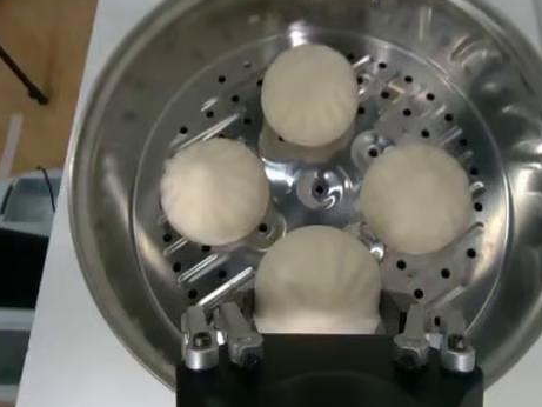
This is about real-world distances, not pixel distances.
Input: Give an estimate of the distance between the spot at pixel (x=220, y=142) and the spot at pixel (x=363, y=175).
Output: 11.0 centimeters
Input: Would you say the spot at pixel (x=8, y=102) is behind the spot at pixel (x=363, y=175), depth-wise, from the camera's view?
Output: Yes
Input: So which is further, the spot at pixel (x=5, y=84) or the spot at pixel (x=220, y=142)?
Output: The spot at pixel (x=5, y=84)
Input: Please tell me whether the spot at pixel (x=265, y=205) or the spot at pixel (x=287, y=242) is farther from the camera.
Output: The spot at pixel (x=265, y=205)
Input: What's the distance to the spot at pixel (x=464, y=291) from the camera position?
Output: 25.8 centimeters
